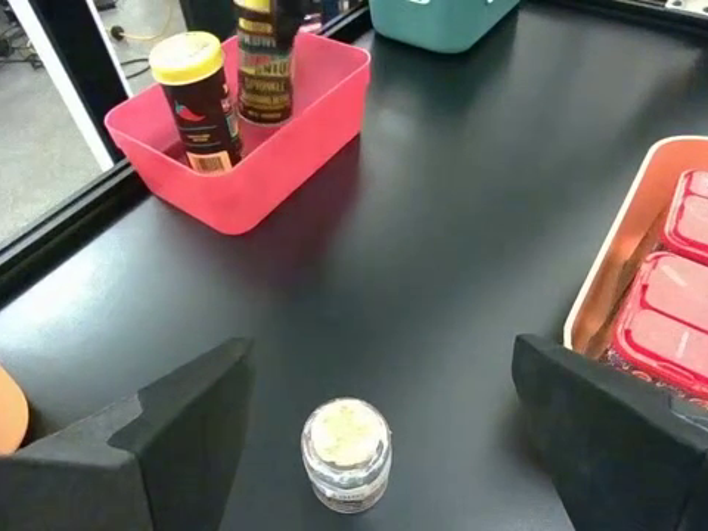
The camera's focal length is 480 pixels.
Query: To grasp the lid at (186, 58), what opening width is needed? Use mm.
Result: 48 millimeters
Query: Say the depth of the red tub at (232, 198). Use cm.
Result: 32.4 centimeters
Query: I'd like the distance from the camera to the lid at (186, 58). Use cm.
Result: 30.9 centimeters
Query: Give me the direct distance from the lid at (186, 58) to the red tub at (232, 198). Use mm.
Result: 94 millimeters
